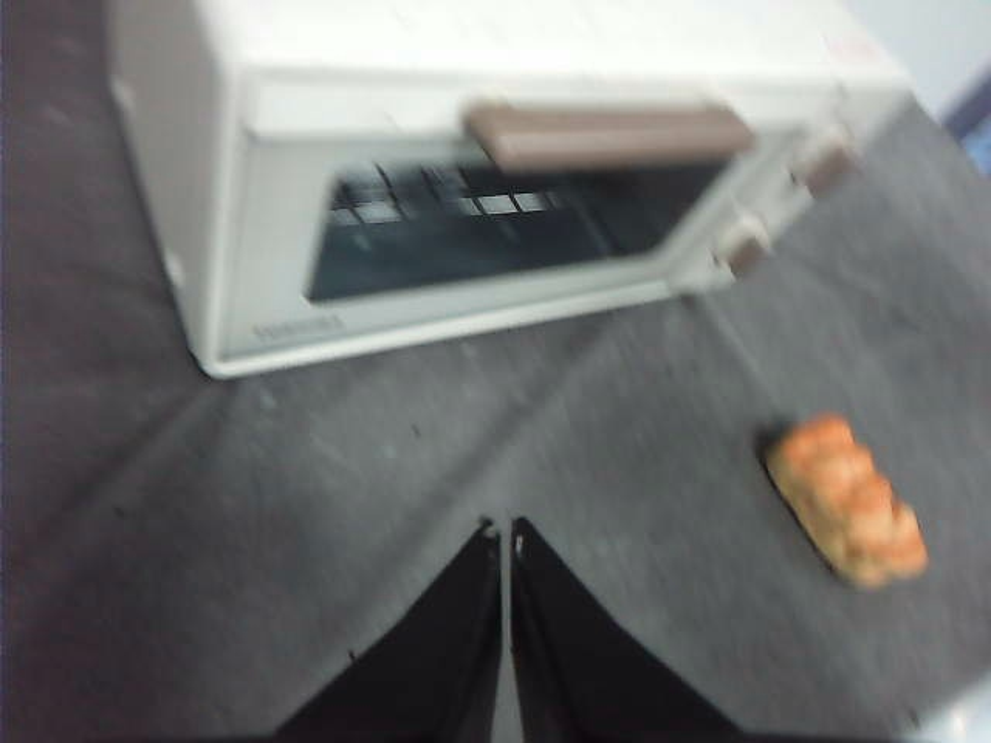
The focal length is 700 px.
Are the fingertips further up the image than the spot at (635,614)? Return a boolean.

True

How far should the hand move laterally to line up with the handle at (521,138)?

Right by 0.005 meters

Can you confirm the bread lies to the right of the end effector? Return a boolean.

True

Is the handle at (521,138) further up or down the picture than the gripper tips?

Up

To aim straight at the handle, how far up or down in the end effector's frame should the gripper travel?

Up by 0.062 meters

